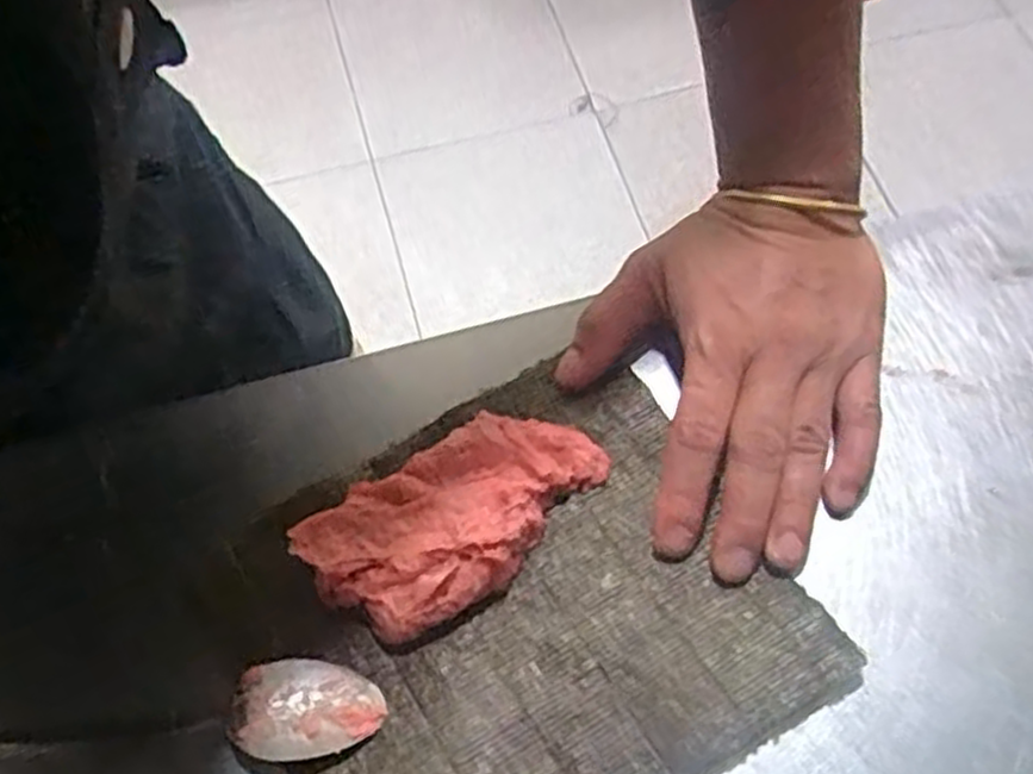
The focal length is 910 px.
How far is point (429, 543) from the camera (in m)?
0.354
